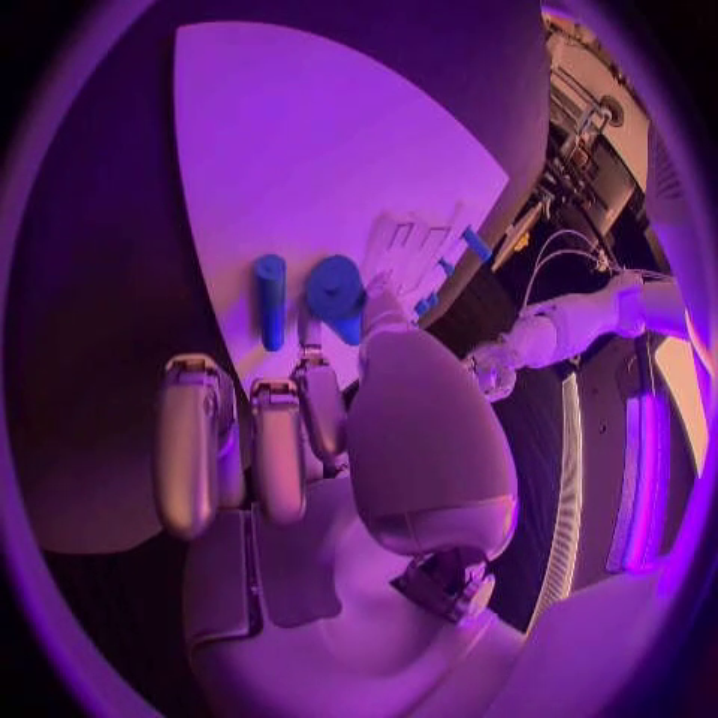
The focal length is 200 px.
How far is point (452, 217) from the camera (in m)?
0.182
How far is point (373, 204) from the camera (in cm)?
11.0
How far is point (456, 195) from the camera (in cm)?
15.9
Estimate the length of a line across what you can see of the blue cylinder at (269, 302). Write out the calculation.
Real size ≈ 4.8 cm
Edge pixels: (269, 255), (269, 350)
Apparent size = 350 − 255 = 95 px
